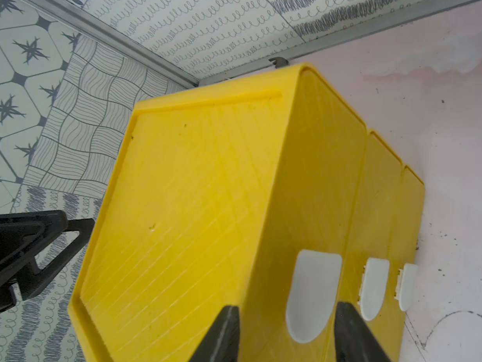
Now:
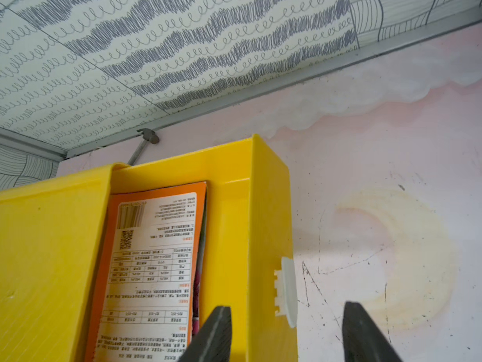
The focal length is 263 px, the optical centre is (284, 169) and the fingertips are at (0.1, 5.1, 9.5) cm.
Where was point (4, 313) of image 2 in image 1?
[144, 249]
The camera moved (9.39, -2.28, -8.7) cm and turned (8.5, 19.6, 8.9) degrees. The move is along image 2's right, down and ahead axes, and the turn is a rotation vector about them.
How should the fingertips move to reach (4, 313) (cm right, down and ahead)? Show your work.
Match in image 1: (144, 249)
Lens distortion: small, but non-square pixels can throw off triangulation
Estimated depth ≈ 20.9 cm
Right of the camera ≈ -22.3 cm
Down from the camera ≈ 10.7 cm
From the fingertips = (right, down, depth) − fingertips = (-22.3, 10.7, 20.9) − (0.1, 5.1, 9.5) = (-22.4, 5.6, 11.4) cm
Between the fingers? no
